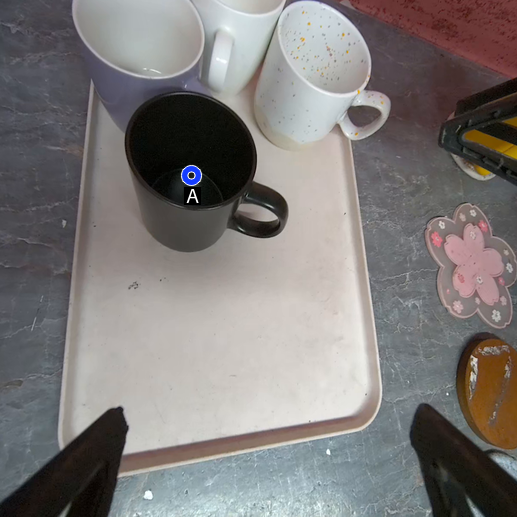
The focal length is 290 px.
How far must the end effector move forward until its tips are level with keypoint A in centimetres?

21.8 centimeters

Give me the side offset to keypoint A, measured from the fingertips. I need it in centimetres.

7.0 centimeters left

